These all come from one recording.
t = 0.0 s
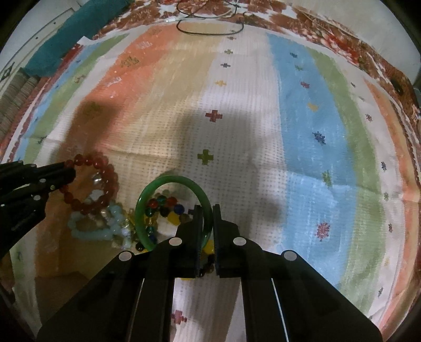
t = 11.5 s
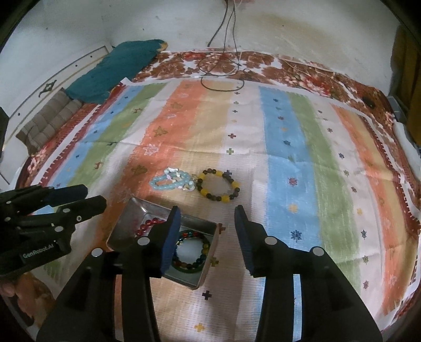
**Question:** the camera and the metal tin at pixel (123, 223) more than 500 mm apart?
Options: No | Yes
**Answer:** No

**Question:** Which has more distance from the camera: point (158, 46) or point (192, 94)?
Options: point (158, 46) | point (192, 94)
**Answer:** point (158, 46)

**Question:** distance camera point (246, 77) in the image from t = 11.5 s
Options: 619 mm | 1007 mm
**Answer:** 619 mm

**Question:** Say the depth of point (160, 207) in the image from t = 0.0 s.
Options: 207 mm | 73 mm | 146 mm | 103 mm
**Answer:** 146 mm

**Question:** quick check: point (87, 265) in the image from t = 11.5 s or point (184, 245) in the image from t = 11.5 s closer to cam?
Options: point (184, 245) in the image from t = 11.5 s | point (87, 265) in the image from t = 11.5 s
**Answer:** point (87, 265) in the image from t = 11.5 s

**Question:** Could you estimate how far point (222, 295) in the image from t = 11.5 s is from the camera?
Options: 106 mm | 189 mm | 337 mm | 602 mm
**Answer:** 189 mm

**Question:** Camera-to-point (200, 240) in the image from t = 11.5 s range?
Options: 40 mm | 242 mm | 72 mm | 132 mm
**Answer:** 242 mm

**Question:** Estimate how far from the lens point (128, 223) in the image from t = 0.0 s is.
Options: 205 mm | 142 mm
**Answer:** 142 mm

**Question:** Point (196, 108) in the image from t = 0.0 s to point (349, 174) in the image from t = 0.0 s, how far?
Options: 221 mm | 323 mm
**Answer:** 221 mm

